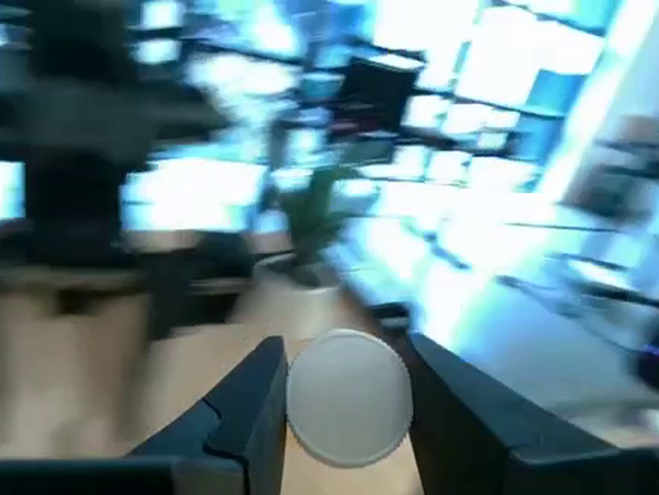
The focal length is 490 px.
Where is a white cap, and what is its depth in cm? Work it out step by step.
Position in the image: (350, 396)
Endpoints: (349, 329), (349, 468)
Span in the image = 468 − 329 = 139 px
Physical span ≈ 2.6 cm
Distance from the camera = focal length × physical span ÷ span in the image = 490 × 2.6 ÷ 139 = 9.2 cm
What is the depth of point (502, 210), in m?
3.881
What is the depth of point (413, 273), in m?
3.179
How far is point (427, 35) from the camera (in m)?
3.225
